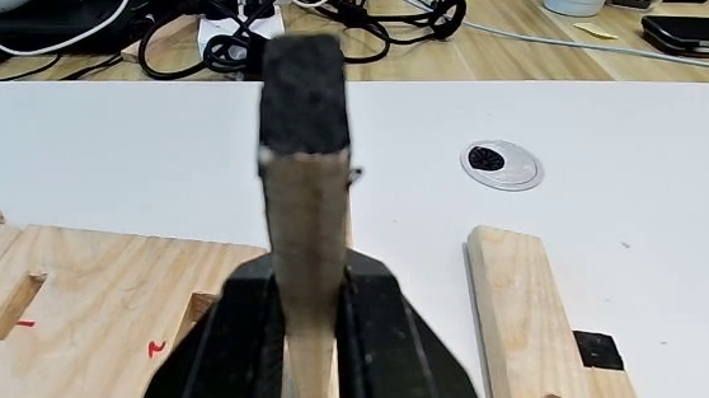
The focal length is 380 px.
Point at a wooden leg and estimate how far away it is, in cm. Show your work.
Location: (305, 214)
Edge pixels: (268, 228), (346, 228)
Span in the image = 346 - 268 = 78 px
Real span ≈ 1.3 cm
Distance from the camera = focal length * real span / span in the image = 380 * 1.3 / 78 = 6.3 cm
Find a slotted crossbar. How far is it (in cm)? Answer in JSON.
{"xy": [536, 333], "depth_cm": 17.9}
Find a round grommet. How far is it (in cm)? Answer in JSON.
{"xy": [502, 162], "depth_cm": 29.3}
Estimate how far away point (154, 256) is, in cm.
20.1
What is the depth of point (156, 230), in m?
0.246
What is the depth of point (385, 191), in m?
0.272
